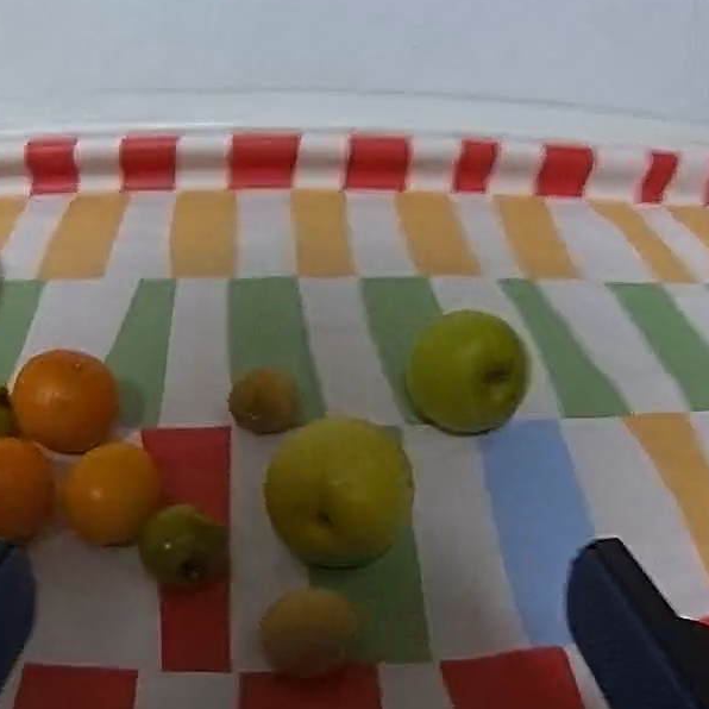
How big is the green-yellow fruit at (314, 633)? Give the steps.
Actual span ≈ 2.8 cm
Endpoints: (259, 633), (356, 633)
Span in the image = 356 - 259 = 97 px
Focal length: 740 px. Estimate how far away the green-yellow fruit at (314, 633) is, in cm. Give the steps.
Depth = focal length * actual span / span in the image = 740 * 2.8 / 97 = 21.4 cm
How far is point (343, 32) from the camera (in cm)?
44.2
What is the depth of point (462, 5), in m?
0.43
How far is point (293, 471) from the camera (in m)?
0.23
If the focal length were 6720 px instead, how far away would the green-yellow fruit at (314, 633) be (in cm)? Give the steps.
Depth = focal length * actual span / span in the image = 6720 * 2.8 / 97 = 194.0 cm
